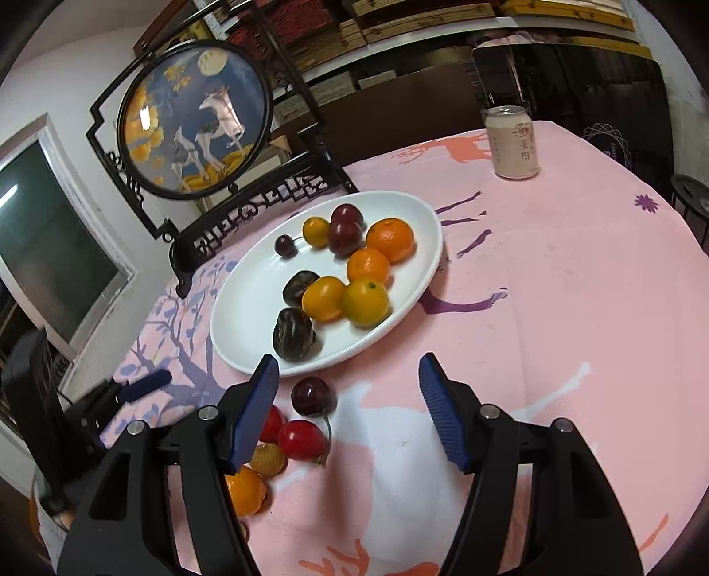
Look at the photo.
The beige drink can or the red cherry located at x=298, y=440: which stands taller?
The beige drink can.
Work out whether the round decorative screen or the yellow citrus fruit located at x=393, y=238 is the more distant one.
The round decorative screen.
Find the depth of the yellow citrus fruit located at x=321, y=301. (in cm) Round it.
Around 21cm.
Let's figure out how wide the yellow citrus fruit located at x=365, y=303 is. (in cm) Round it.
Around 3cm.
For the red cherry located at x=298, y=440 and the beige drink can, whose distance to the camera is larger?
The beige drink can.
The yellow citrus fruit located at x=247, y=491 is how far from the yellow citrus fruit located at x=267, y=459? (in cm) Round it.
Around 3cm.
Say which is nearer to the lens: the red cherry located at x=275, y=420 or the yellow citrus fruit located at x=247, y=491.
The yellow citrus fruit.
